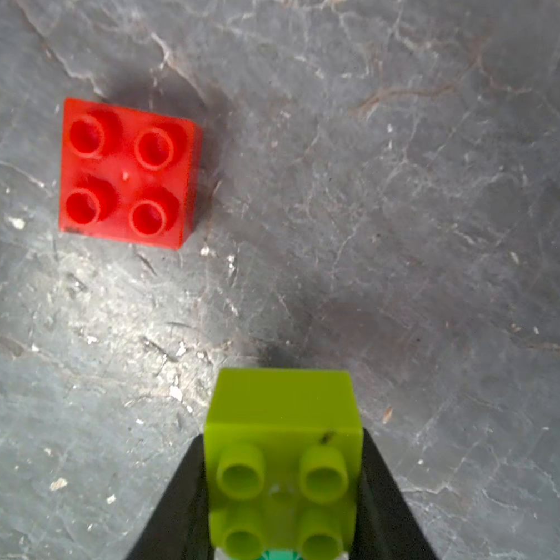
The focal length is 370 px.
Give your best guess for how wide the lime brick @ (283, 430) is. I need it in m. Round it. 0.03
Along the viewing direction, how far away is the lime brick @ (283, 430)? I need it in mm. 76
